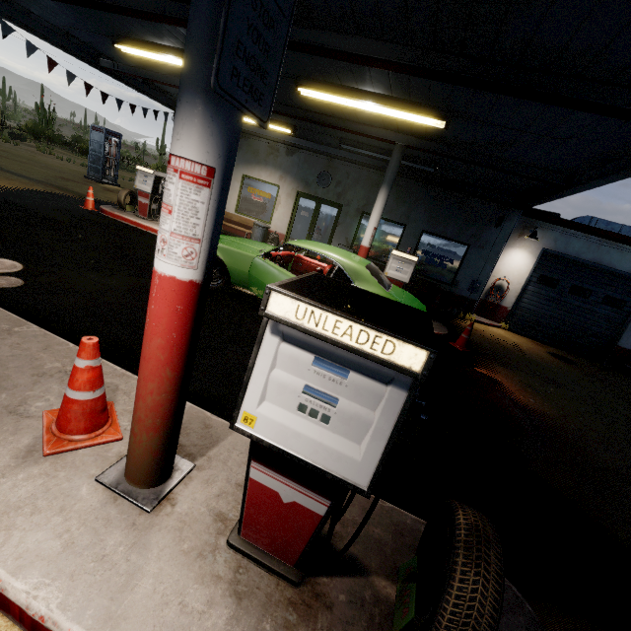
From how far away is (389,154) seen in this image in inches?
367

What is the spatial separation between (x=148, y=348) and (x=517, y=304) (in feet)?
44.0

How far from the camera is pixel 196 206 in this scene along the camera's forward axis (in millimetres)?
1403

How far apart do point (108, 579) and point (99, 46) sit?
463 inches

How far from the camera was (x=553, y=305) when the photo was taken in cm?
1161

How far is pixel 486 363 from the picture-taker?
24.1 feet

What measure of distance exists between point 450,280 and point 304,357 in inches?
450

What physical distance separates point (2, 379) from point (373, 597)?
2.98 metres

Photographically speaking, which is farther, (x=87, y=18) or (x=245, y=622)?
(x=87, y=18)

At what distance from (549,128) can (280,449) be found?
6363 mm

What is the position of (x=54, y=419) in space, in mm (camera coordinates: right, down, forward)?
(-1776, 708, 2148)

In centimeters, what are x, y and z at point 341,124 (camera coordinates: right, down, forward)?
(65, -474, 784)

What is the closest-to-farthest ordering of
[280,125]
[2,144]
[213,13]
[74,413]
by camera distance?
[213,13]
[74,413]
[280,125]
[2,144]

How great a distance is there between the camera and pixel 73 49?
8.73m

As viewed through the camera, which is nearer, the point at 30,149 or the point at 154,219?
the point at 154,219

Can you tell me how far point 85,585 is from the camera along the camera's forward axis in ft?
4.73

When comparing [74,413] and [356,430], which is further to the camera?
[74,413]

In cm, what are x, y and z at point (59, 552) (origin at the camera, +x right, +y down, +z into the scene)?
(-124, 114, 152)

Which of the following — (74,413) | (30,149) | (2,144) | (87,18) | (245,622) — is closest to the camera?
(245,622)

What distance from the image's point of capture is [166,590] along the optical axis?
151 centimetres

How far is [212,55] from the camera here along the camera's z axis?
4.00 feet

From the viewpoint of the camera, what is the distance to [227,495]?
2.06m

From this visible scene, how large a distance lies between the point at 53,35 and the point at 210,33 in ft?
37.4
